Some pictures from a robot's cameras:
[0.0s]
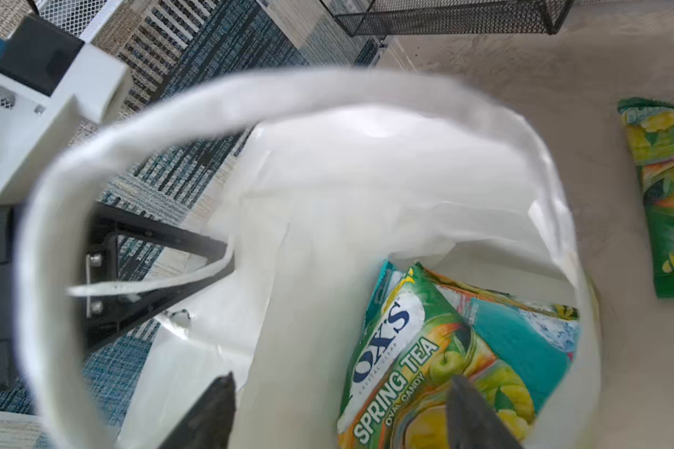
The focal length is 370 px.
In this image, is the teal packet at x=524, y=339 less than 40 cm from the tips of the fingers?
Yes
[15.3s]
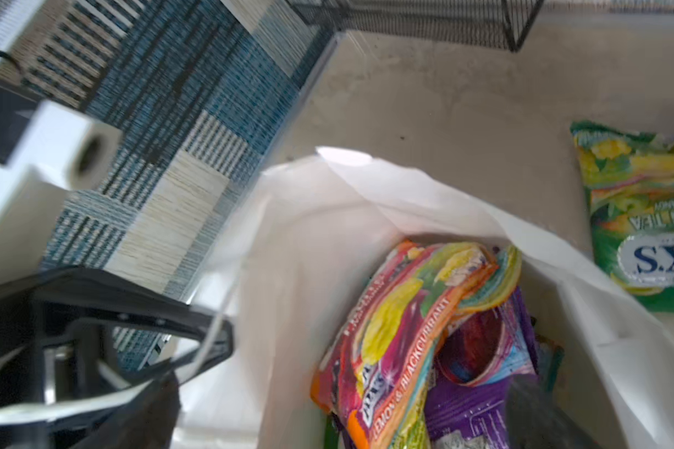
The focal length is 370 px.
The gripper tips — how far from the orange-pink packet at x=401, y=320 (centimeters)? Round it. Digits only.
10
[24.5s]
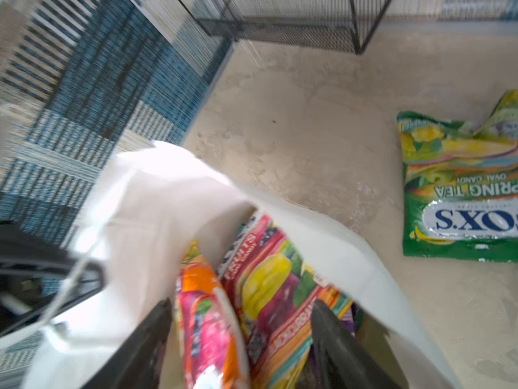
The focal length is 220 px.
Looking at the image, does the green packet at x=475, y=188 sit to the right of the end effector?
Yes
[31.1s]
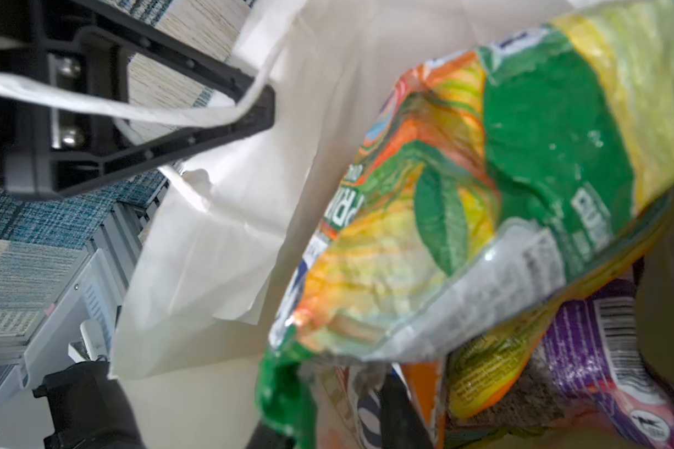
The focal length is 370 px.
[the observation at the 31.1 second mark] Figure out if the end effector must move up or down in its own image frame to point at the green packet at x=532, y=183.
up
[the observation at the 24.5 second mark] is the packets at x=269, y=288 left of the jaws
No
